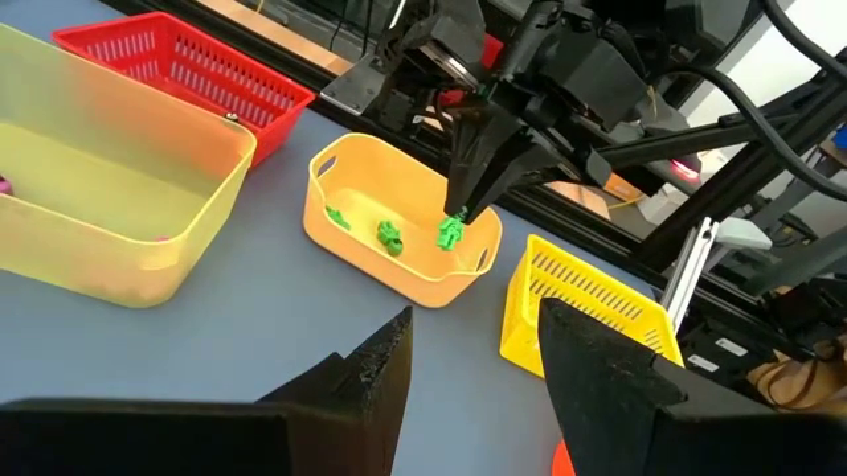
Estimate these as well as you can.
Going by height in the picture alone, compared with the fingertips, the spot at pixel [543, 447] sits lower.
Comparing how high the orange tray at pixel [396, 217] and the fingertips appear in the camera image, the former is higher.
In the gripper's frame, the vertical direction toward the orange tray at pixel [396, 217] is down.
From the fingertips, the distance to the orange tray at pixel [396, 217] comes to 0.297 meters.
